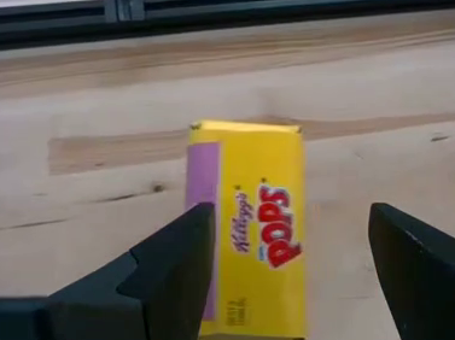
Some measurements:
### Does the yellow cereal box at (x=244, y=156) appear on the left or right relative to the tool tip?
Left

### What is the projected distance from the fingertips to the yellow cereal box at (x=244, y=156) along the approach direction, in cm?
Around 2.8 centimeters

